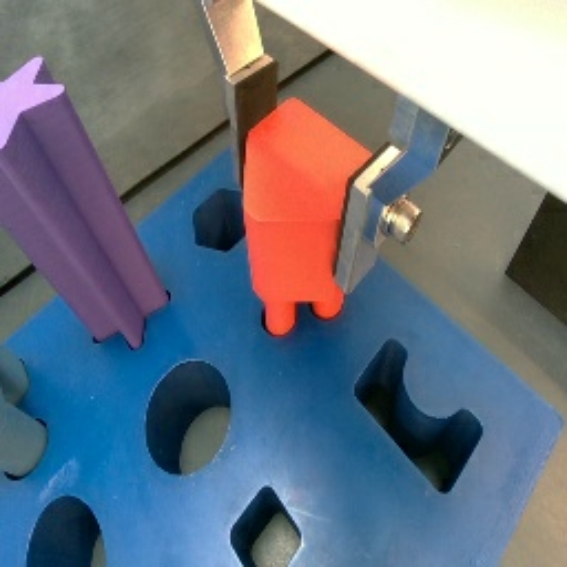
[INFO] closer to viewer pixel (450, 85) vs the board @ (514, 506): Pixel (450, 85)
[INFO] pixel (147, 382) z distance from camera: 0.179 m
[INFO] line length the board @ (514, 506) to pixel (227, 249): 0.211 m
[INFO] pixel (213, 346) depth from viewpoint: 0.183 m
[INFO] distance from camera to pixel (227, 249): 0.274 m
